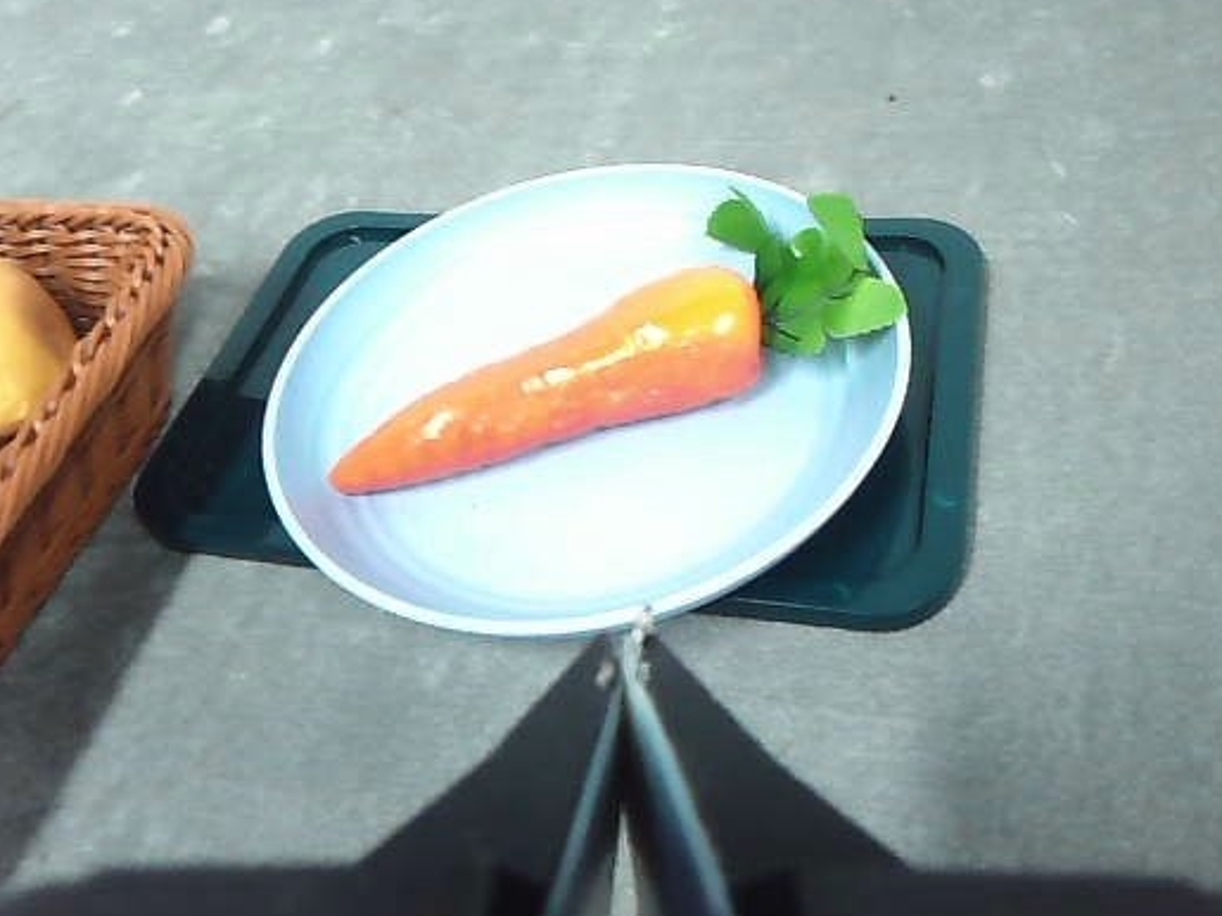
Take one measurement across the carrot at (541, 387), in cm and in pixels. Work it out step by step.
True span ≈ 13.1 cm
Opposite edges: (346, 453), (760, 315)
Span in pixels = √((760 - 346)² + (453 - 315)²) = 436 px
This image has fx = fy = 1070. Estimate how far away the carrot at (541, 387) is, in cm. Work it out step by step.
Depth = focal length × true span / span in pixels = 1070 × 13.1 / 436 = 32.1 cm
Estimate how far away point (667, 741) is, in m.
0.100
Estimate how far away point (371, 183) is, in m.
0.464
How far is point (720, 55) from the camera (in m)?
0.479
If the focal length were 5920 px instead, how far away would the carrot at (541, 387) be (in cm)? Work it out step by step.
Depth = focal length × true span / span in pixels = 5920 × 13.1 / 436 = 177.9 cm
